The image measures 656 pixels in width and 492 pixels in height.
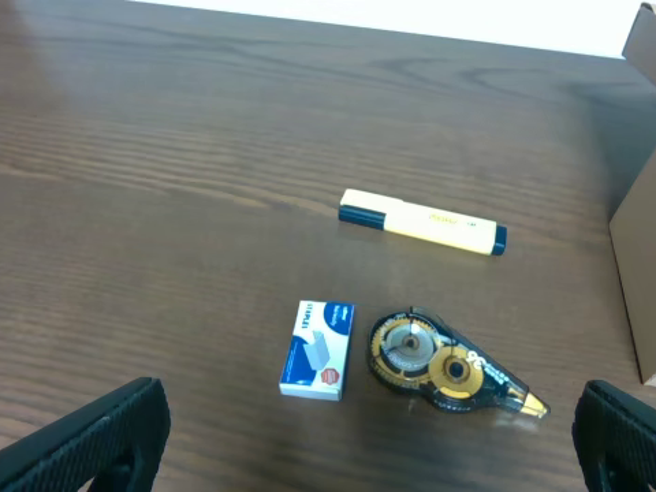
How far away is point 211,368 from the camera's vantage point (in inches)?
9.54

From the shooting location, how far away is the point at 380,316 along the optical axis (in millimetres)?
263

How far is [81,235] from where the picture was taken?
0.309 m

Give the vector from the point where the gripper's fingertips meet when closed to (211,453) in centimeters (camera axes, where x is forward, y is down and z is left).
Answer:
(11.8, 6.3, 6.2)

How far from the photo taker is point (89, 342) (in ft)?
0.833

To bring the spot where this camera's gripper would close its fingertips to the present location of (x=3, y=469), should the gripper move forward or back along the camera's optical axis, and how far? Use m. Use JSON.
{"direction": "back", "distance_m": 0.033}

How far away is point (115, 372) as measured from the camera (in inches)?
9.51

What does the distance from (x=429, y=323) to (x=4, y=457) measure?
209 mm

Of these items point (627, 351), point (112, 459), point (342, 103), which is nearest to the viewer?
point (112, 459)

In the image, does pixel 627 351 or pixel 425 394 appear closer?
pixel 425 394

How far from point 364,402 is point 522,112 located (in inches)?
13.29

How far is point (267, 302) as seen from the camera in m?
0.271

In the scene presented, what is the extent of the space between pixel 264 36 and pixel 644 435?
21.85 inches

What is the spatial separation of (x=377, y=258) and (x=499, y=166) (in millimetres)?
152

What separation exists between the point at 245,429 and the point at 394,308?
10.7 centimetres

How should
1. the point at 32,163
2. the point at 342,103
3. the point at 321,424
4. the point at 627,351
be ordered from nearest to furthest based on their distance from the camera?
the point at 321,424
the point at 627,351
the point at 32,163
the point at 342,103

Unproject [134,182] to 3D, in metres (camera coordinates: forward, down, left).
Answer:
(0.348, -0.048, 0.145)

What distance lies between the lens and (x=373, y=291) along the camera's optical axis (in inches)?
10.84

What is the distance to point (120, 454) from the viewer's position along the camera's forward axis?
0.274 ft

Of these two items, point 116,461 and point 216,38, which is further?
point 216,38

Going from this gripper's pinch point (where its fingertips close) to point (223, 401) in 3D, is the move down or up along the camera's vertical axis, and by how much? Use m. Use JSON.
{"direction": "down", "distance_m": 0.045}

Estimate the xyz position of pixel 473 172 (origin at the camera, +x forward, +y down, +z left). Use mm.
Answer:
(356, -60, -120)

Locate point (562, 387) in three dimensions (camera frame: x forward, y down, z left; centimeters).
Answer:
(23.0, 7.7, -12.7)

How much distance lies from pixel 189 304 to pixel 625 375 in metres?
0.254

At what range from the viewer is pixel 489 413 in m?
0.221

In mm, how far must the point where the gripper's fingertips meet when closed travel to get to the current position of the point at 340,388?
131

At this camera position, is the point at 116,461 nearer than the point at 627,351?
Yes
